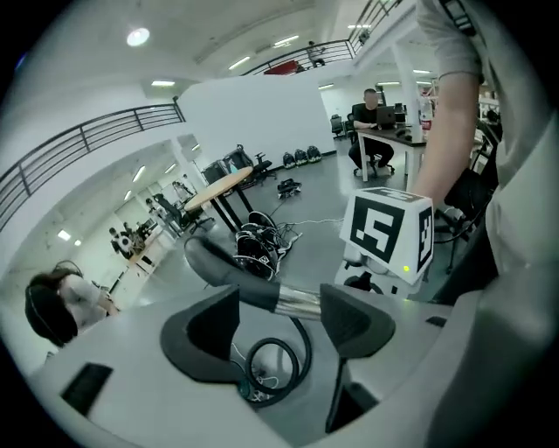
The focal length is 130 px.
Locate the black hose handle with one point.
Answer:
[219, 263]

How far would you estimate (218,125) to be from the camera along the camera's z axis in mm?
3314

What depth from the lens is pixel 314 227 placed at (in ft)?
4.836

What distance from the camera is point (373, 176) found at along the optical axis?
1.828m

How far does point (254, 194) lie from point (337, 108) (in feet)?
17.925

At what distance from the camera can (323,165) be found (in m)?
2.938

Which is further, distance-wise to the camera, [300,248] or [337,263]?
[300,248]

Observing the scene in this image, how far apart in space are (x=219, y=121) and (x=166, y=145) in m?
1.813

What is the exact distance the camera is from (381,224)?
0.099 m

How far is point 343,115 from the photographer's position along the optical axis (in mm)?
4539

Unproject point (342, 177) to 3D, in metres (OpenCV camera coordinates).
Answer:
(1.122, -0.792, 2.157)

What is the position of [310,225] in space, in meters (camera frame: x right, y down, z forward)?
(0.360, 0.043, 1.520)

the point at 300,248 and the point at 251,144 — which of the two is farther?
the point at 251,144

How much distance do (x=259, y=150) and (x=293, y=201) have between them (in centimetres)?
259.6

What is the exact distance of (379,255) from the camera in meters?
0.105

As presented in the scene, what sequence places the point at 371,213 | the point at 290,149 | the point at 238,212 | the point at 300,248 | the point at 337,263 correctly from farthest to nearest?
the point at 290,149
the point at 238,212
the point at 300,248
the point at 337,263
the point at 371,213

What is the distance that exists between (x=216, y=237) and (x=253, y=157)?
2.857 m

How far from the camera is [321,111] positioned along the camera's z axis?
2.838 metres
